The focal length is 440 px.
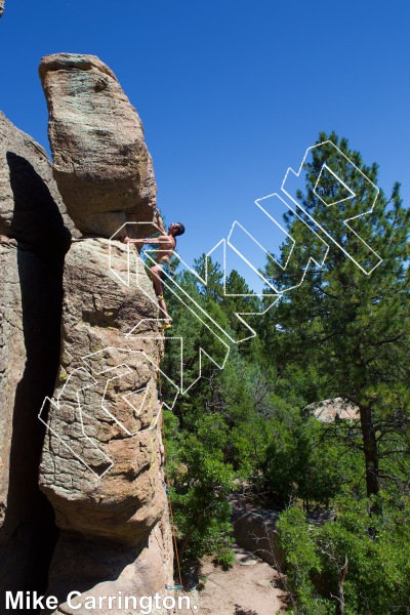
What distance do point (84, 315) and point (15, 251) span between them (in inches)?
51.6

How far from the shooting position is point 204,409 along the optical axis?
16.9m

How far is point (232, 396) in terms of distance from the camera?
1666 centimetres

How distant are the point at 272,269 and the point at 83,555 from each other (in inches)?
313

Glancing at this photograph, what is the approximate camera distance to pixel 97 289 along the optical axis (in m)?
4.31

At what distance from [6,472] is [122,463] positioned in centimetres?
123

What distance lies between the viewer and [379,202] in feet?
33.2

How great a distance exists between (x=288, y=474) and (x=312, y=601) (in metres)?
5.76

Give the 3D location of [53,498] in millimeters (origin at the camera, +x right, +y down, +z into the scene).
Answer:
(-1417, 1791, 4125)

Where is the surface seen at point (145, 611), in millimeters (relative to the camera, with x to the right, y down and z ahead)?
(-600, 3039, 4402)

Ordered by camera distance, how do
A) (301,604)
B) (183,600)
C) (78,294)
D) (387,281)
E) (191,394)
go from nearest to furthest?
(78,294) < (301,604) < (183,600) < (387,281) < (191,394)

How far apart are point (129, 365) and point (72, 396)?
0.61m

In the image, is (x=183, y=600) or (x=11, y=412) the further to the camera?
(x=183, y=600)

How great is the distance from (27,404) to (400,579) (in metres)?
5.04

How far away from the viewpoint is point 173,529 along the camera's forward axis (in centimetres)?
836

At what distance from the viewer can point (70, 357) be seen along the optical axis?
4.24 metres

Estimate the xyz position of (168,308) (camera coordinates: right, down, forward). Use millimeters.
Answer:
(-1394, 20, 16859)

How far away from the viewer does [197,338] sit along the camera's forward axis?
58.0 ft

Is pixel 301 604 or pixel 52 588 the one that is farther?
pixel 301 604

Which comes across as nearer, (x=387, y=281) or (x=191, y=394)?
(x=387, y=281)

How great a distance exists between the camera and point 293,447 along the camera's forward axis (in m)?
12.2

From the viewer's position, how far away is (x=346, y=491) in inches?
385

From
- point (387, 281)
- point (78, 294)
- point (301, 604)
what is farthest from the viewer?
point (387, 281)
